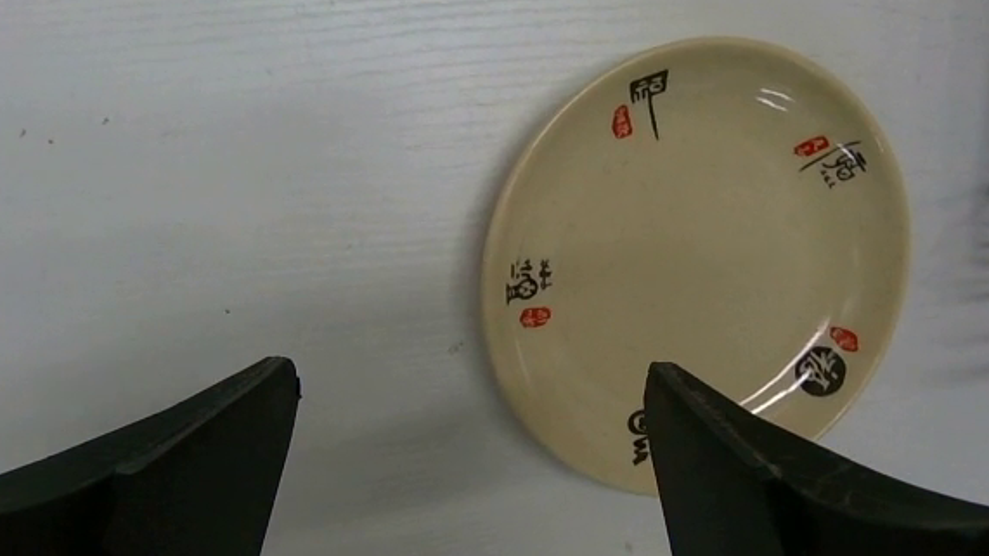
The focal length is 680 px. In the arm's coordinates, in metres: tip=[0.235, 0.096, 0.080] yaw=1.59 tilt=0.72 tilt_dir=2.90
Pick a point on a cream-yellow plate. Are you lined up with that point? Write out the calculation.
Cream-yellow plate: pixel (695, 262)
Spot straight below the gripper: (425, 309)
Error right in the image ≈ 0.092 m
Error up in the image ≈ 0.014 m
Image right, in the arm's axes = (cos(yaw), sin(yaw)) = (cos(1.59), sin(1.59)) = (-0.019, 1.000)
Image up, in the arm's axes = (-sin(yaw), cos(yaw)) = (-1.000, -0.019)
Move = error right * image right + error up * image up = 0.092 * (-0.019, 1.000) + 0.014 * (-1.000, -0.019) = (-0.016, 0.092) m
New position = tip + move = (0.235, 0.096) + (-0.016, 0.092) = (0.219, 0.188) m
Distance to move = sqrt((-0.016)^2 + 0.092^2) = 0.093 m
Lined up (within 0.02 m)? 0.093 >= 0.02, so no
